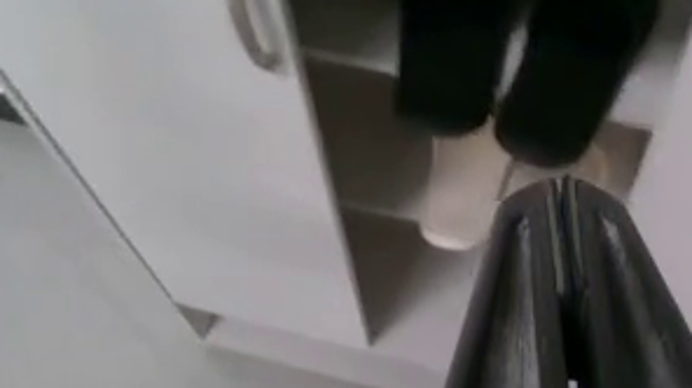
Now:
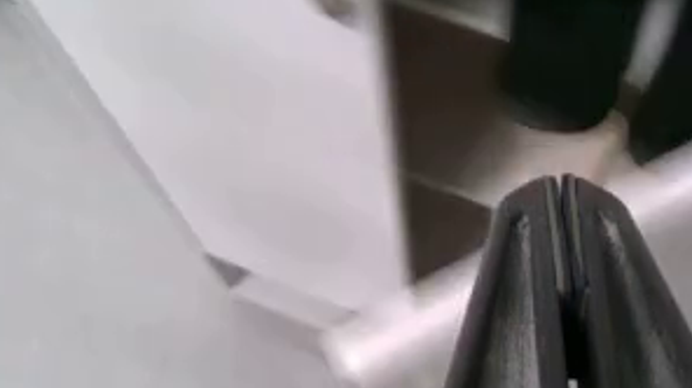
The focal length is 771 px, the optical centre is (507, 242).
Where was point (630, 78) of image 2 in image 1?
[502, 95]
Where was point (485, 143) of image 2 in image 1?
[407, 171]
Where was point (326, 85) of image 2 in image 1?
[264, 127]
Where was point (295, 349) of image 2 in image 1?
[268, 384]
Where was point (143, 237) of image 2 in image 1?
[116, 304]
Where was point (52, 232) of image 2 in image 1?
[31, 310]
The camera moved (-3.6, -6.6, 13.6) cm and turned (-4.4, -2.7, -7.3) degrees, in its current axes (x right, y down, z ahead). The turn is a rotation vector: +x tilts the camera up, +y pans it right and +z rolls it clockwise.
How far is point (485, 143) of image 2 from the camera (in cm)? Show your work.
In image 1: (407, 171)
Lens distortion: small
Corrected for the turn = (407, 171) rotated by (4.4, 2.7, 7.3) degrees = (456, 101)
Parallax in y = 101 - 143 = -42 px
Pixels from centre = 101 - 242 = -141 px
Depth = (focal length * move down - pixels from centre * move ahead) / parallax = (771 * (-6.6) - (-141) * 13.6) / (-42) = (-5088.6 - (-1917.6)) / (-42) = -3171 / (-42) = 75.5 cm
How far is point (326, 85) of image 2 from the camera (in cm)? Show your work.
In image 1: (264, 127)
Lens distortion: small
Corrected for the turn = (264, 127) rotated by (4.4, 2.7, 7.3) degrees = (320, 40)
Parallax in y = 40 - 85 = -45 px
Pixels from centre = 40 - 242 = -202 px
Depth = (focal length * move down - pixels from centre * move ahead) / parallax = (771 * (-6.6) - (-202) * 13.6) / (-45) = (-5088.6 - (-2747.2)) / (-45) = -2341.4 / (-45) = 52.0 cm
